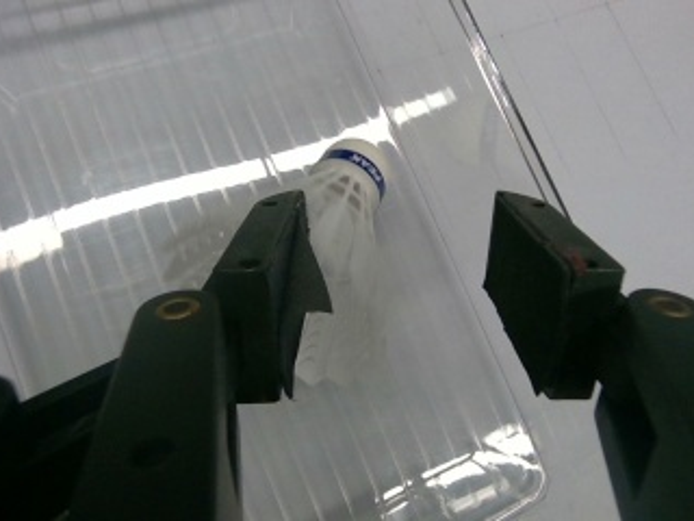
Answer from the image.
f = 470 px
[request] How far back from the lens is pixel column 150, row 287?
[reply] 16.9 centimetres
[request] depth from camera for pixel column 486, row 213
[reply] 18.9 centimetres
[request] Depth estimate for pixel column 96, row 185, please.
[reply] 17.3 centimetres
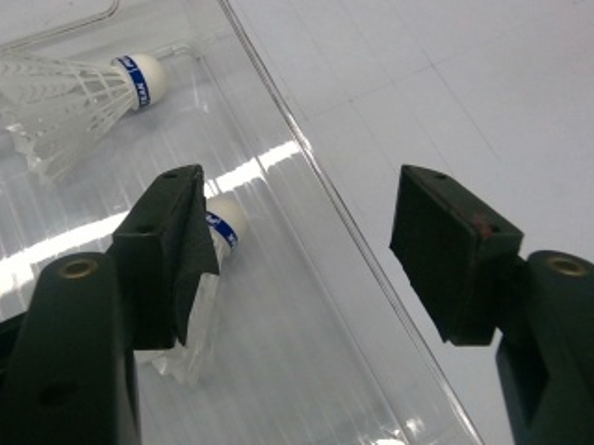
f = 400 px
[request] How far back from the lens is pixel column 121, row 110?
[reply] 19.5 centimetres
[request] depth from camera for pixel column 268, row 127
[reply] 22.7 centimetres
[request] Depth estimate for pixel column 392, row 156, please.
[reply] 23.1 centimetres
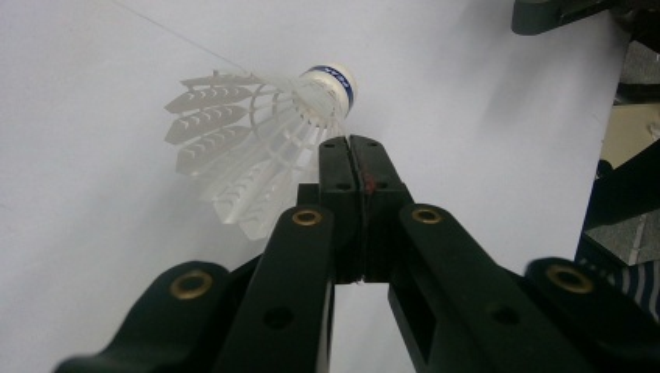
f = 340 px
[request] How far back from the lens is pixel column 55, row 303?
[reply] 14.8 centimetres
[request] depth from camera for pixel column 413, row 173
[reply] 19.1 centimetres
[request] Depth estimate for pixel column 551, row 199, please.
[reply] 20.1 centimetres
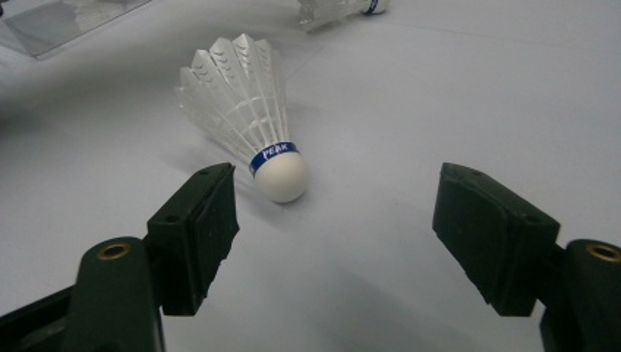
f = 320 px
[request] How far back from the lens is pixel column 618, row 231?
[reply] 12.9 centimetres
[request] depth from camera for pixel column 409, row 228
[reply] 14.1 centimetres
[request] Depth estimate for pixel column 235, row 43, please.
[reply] 16.0 centimetres
